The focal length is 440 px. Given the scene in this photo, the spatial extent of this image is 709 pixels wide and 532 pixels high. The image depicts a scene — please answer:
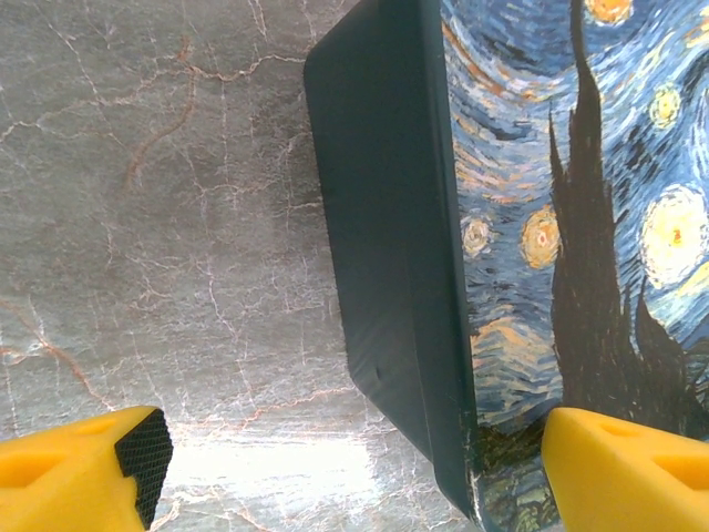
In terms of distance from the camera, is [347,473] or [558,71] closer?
[558,71]

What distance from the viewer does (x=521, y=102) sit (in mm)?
76

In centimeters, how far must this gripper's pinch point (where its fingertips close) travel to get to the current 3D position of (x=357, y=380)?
5.9

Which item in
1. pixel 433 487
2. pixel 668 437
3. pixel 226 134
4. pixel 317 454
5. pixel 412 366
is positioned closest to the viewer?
pixel 668 437

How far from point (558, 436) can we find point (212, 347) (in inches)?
3.96

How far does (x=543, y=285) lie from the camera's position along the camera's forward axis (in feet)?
0.278

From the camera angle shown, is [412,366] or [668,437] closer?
[668,437]

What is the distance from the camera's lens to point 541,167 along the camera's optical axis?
8.0cm

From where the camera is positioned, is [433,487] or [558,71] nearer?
[558,71]

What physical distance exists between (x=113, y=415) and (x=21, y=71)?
9.0cm

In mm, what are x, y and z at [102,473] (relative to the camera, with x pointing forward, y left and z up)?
(71, 41, -34)

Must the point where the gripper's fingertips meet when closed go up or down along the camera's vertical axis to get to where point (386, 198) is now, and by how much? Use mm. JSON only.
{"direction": "up", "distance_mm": 50}

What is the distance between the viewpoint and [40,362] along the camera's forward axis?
0.398 ft

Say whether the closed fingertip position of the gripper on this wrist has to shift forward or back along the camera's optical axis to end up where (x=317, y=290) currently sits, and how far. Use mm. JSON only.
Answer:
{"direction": "forward", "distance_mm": 55}

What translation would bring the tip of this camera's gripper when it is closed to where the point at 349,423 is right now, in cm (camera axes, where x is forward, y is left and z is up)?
(6.8, 0.1, -2.4)

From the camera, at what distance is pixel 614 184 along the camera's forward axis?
0.088m

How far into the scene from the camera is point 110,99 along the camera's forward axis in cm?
11.8

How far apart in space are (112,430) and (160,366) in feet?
0.188

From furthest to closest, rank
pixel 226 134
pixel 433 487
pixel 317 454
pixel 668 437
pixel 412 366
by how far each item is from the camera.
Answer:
pixel 433 487 > pixel 317 454 > pixel 226 134 > pixel 412 366 > pixel 668 437

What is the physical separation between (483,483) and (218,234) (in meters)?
0.098

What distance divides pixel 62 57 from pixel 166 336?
0.081 metres

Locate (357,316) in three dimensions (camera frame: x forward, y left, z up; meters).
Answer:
(0.135, -0.003, -0.015)

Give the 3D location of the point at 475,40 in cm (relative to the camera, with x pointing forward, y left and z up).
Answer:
(7.1, -2.1, 3.7)

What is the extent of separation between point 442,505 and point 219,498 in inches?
3.76

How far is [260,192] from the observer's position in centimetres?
13.6

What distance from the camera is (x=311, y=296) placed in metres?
0.148

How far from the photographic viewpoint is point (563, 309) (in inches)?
3.46
